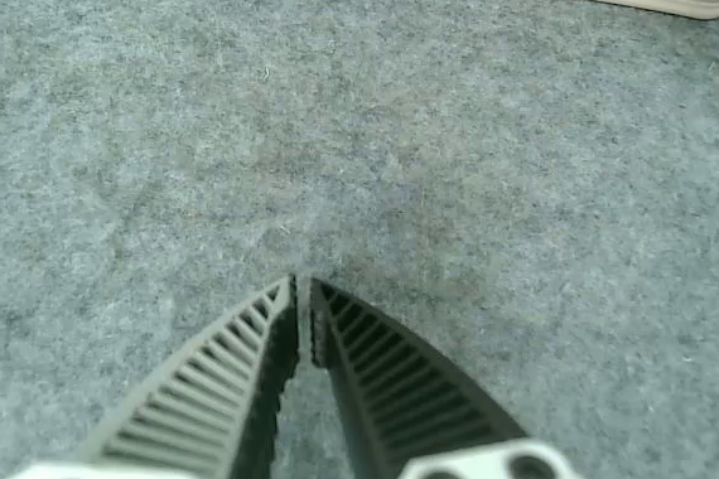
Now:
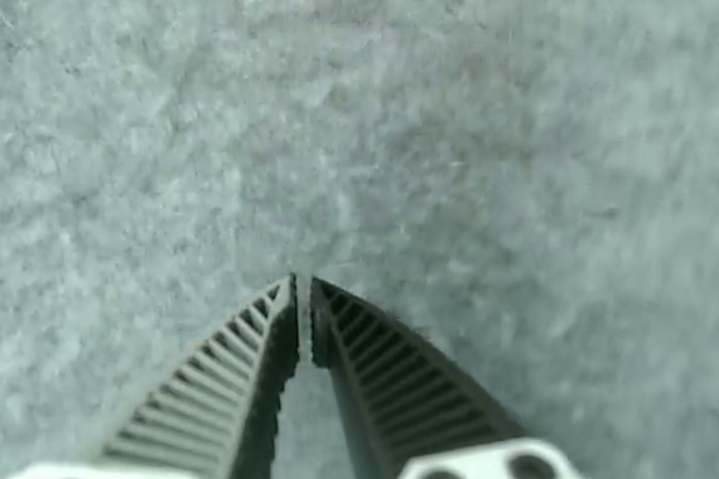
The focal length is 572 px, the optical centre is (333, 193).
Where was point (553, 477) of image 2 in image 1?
on the gripper
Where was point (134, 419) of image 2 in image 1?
on the gripper
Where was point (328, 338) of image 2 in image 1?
on the gripper
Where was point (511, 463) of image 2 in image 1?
on the gripper
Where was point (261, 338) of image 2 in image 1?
on the gripper
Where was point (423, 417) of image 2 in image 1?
on the gripper
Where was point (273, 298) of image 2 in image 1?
on the gripper
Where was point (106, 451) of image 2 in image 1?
on the gripper
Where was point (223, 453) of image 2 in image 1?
on the gripper
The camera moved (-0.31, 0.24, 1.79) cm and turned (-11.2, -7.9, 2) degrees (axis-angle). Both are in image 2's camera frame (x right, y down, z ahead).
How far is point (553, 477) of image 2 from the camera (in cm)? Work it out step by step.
Match in image 1: it moves with the camera, so can't triangulate
Estimated depth ≈ 7.3 cm
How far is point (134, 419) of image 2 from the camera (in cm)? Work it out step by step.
Match in image 1: it moves with the camera, so can't triangulate
Estimated depth ≈ 9.1 cm
